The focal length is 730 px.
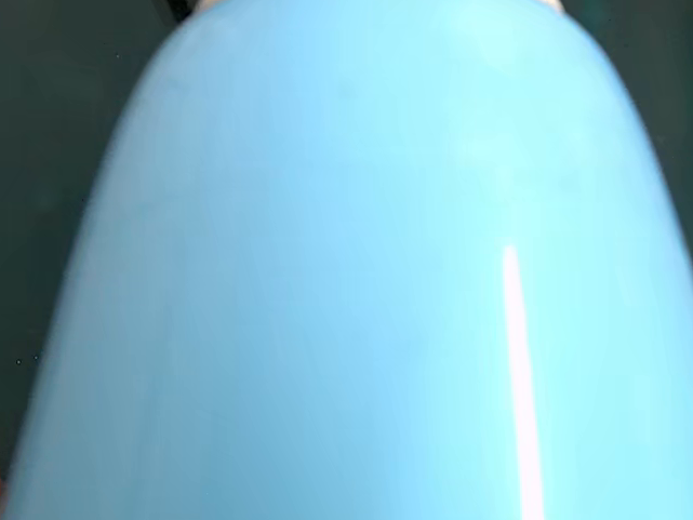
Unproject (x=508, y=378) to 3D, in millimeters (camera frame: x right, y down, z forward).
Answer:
(12, 8, 55)

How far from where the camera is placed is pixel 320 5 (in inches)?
2.69

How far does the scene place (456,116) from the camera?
0.061 m

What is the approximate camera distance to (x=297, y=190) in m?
0.060

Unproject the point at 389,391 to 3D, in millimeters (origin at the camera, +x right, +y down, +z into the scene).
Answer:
(3, 8, 54)

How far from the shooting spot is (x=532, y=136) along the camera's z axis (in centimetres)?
6.2

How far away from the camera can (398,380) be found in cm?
5.5

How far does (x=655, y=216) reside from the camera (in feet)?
0.219

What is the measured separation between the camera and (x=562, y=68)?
6.9 centimetres

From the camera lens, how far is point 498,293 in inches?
2.21

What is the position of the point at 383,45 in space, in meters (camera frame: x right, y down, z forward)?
(0.003, -0.019, 0.065)

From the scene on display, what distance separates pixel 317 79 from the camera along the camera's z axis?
0.209 feet

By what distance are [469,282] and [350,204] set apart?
1.1 cm

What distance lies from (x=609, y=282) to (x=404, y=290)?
17 mm
